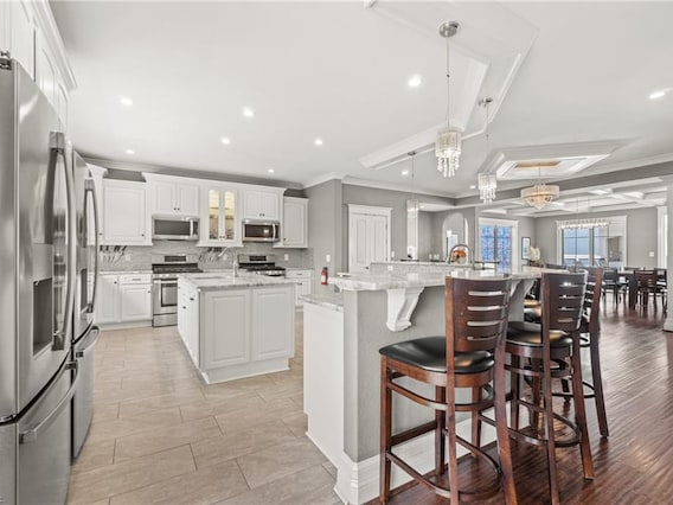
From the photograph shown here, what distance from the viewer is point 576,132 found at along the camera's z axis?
13.8 feet

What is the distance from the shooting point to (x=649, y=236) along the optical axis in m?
9.78

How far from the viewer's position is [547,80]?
293 cm

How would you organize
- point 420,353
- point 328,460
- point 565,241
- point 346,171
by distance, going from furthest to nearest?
point 565,241, point 346,171, point 328,460, point 420,353

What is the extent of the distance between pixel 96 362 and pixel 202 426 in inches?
86.0

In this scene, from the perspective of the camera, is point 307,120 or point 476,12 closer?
point 476,12

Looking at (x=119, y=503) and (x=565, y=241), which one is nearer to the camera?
(x=119, y=503)

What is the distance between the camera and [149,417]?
98.3 inches

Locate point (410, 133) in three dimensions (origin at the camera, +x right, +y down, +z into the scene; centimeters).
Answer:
(95, -152, 429)

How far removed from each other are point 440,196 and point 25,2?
7.96m

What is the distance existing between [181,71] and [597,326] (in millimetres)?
3643

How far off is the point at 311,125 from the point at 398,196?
3931mm

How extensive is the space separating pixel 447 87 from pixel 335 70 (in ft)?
3.43

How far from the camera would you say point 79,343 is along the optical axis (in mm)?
1856

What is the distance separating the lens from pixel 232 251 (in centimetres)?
672

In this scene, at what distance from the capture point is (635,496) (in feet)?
5.48

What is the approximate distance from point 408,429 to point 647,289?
7978mm

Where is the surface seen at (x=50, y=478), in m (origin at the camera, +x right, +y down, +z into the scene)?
(-1.14, 0.90, 1.36)

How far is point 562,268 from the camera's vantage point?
11.3ft

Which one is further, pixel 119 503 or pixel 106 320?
pixel 106 320

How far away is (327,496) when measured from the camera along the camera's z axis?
1687 millimetres

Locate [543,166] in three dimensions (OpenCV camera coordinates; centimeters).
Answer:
(353, -146, 568)

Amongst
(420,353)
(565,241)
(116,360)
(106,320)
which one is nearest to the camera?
(420,353)
